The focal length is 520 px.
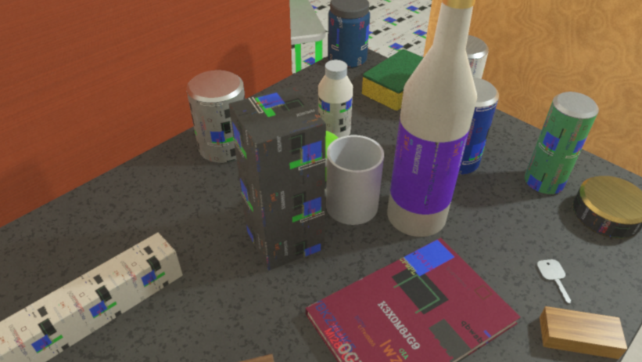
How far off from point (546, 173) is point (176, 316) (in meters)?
0.49

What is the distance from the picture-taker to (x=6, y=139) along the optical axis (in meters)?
0.80

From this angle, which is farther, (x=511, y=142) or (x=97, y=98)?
(x=97, y=98)

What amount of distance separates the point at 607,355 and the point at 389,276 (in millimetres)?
234

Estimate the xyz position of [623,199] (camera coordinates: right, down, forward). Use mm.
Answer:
(378, 23, 643)

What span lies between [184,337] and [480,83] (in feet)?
1.54

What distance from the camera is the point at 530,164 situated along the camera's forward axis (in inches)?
27.32

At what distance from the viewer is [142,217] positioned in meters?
0.66

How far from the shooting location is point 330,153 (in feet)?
2.08

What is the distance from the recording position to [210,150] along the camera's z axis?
721 millimetres

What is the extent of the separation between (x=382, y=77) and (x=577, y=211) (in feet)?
1.16

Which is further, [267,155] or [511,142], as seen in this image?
[511,142]

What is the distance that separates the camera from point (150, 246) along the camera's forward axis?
1.879ft

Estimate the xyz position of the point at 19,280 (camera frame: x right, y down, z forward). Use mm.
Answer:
(-340, 111, 594)

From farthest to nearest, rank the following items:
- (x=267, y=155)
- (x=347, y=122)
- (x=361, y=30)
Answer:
1. (x=361, y=30)
2. (x=347, y=122)
3. (x=267, y=155)

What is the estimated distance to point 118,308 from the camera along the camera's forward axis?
0.55 m

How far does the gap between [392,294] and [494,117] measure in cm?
39.5

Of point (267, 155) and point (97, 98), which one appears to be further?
point (97, 98)

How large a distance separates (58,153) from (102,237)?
1.022ft

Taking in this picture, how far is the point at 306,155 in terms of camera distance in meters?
0.51

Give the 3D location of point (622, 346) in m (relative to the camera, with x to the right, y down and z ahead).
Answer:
(0.301, 0.165, 0.513)

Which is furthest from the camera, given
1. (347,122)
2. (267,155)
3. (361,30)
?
(361,30)

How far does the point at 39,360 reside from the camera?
20.27 inches
